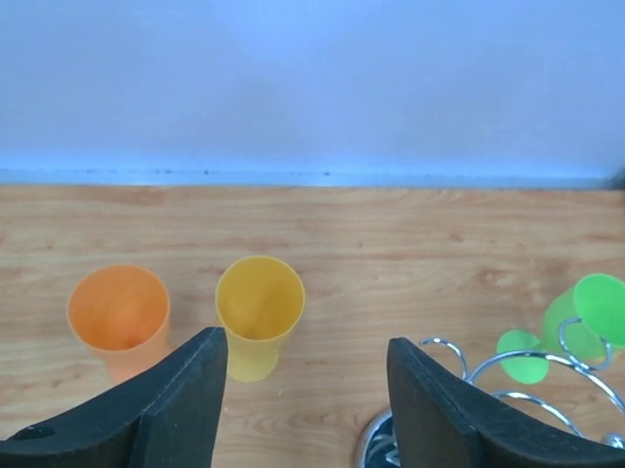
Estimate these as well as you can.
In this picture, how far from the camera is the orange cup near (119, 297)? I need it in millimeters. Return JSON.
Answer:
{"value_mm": 476}
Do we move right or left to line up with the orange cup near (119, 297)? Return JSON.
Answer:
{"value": "left"}
